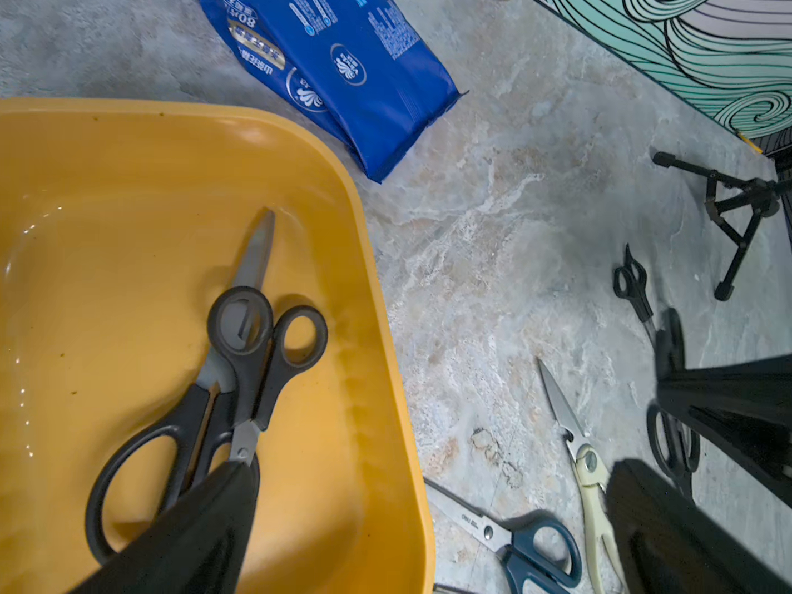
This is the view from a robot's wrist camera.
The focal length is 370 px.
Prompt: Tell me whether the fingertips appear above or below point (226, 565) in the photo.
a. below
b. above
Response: b

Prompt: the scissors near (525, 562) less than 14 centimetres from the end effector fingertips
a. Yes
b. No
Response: b

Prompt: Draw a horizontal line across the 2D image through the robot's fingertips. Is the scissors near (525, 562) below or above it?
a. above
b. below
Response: b

